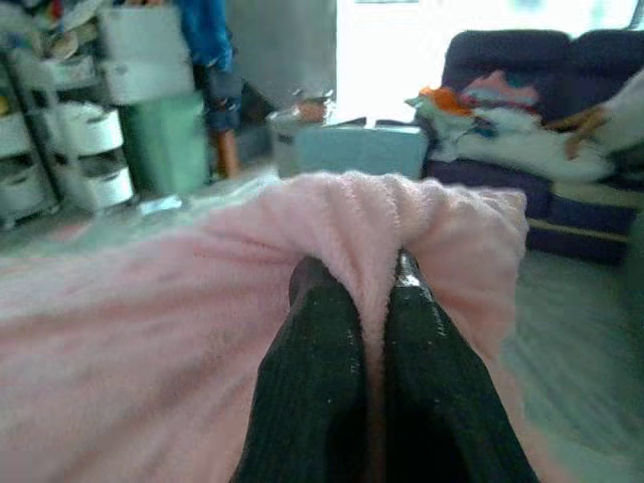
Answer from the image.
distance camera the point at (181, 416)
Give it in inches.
Around 4 inches.
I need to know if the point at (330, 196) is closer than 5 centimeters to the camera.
nope
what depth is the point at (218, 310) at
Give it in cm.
Estimated at 11 centimeters.
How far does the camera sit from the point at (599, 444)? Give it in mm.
Somewhere near 931 millimeters.
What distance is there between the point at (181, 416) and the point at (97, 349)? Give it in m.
My estimate is 0.04 meters.
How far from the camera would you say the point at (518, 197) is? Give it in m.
The depth is 0.17 meters.
